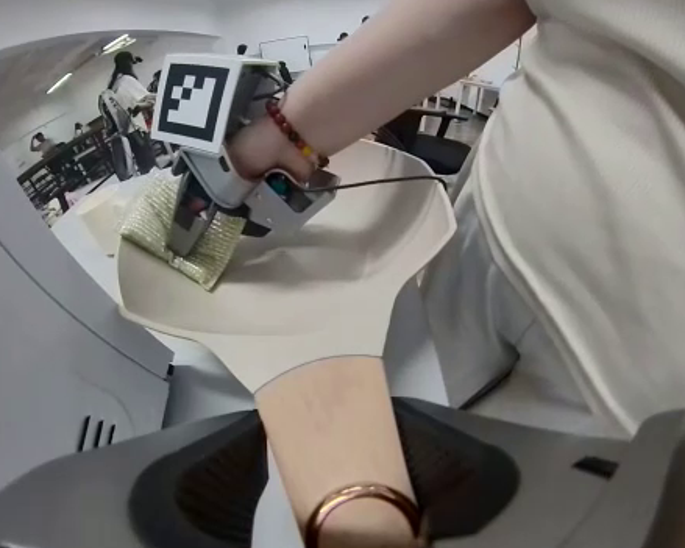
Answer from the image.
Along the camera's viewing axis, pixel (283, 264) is 0.265 m out.
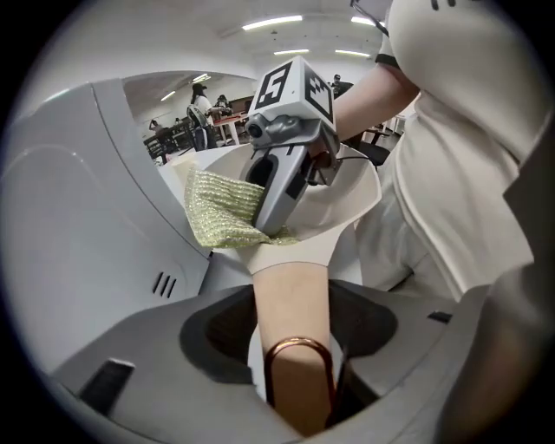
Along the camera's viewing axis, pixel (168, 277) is 0.108 m out.
